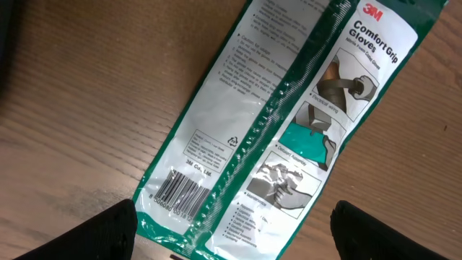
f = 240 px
> Which side border of the image, right or left, has more space between it and the green glove pack located at (313, 55)?
left
> A horizontal scan of the image sees the green glove pack located at (313, 55) before the barcode located at (180, 196). At which edge, right or left, does the scan finish?
left
> For a loop over y counting up from 0 in top-left-origin pixel coordinates, which is reached first, the barcode located at (180, 196) or the green glove pack located at (313, 55)?
the green glove pack
